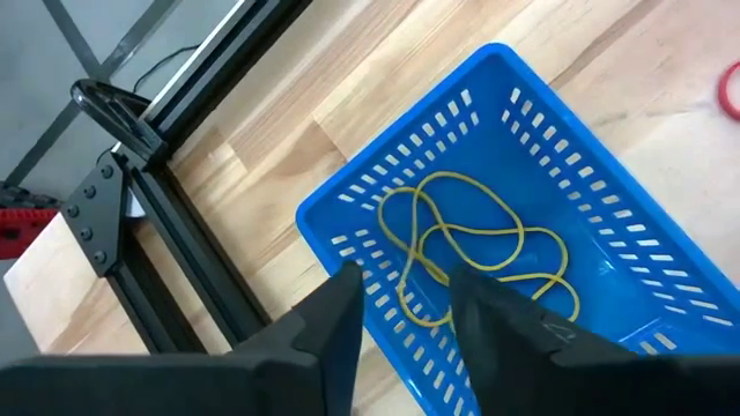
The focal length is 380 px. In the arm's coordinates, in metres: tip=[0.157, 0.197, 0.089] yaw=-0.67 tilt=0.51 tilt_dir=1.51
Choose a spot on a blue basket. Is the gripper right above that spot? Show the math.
Blue basket: at (491, 128)
Where the gripper would land: (447, 258)
Error right in the image ≈ 0.024 m
Error up in the image ≈ 0.066 m
Image right, in the arm's axes = (cos(yaw), sin(yaw)) = (cos(-0.67), sin(-0.67)) = (0.784, -0.621)
Image up, in the arm's axes = (-sin(yaw), cos(yaw)) = (0.621, 0.784)
Move = error right × image right + error up × image up = 0.024 × (0.784, -0.621) + 0.066 × (0.621, 0.784) = (0.060, 0.037) m
New position = tip + move = (0.157, 0.197) + (0.060, 0.037) = (0.217, 0.234) m
Distance to move = √(0.060² + 0.037²) = 0.070 m
Lined up (within 0.02 m)? 0.070 ≥ 0.02, so no
